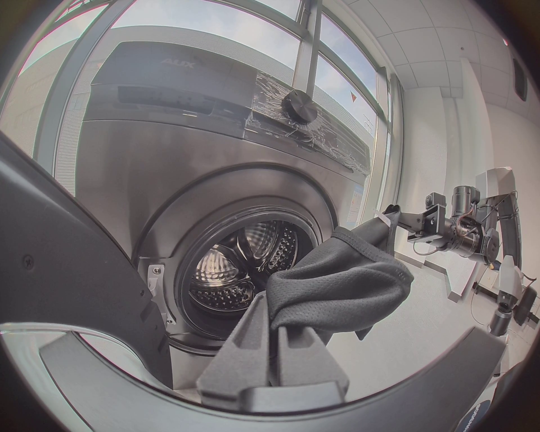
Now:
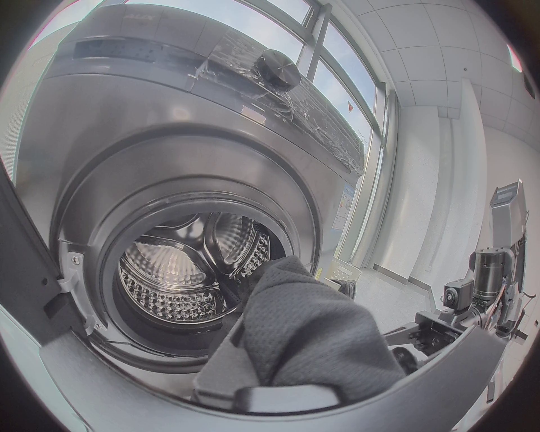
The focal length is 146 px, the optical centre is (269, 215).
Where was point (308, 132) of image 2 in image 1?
[324, 153]
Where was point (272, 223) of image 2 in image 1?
[303, 223]
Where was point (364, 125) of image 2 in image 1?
[369, 112]
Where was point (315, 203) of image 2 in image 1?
[332, 204]
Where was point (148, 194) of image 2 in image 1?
[221, 214]
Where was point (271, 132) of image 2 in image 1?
[299, 159]
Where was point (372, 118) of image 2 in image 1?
[376, 105]
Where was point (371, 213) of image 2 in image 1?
[383, 200]
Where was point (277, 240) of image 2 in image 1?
[305, 235]
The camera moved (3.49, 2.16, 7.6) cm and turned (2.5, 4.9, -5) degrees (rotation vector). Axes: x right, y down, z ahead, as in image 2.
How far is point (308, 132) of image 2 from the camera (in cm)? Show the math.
Same point in image 1: (324, 153)
Lens distortion: too large to triangulate
Depth: about 19.2 cm
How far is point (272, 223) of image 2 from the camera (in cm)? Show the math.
Same point in image 1: (303, 223)
Lens distortion: small
Corrected for the turn = (303, 223) rotated by (-2.5, -4.9, 5) degrees = (289, 232)
Disparity in x = 289 - 272 = 17 px
Pixels from centre = 289 - 269 = 20 px
Depth = (focal length * move right - pixels from centre * move ahead) / disparity = (146 * 3.49 - 20 * 7.6) / 17 = (509.54 - 152) / 17 = 357.54 / 17 = 21.0 cm
